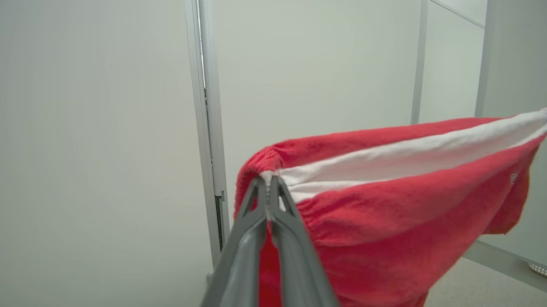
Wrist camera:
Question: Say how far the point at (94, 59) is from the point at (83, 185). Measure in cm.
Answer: 28.5 centimetres.

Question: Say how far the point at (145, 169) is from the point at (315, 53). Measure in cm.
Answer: 65.0 centimetres.

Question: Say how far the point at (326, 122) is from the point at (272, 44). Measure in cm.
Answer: 33.8 centimetres.

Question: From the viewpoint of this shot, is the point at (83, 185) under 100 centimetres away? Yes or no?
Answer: Yes.

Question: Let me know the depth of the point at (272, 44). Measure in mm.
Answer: 696 millimetres.

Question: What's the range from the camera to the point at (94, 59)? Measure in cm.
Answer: 48.0 centimetres.

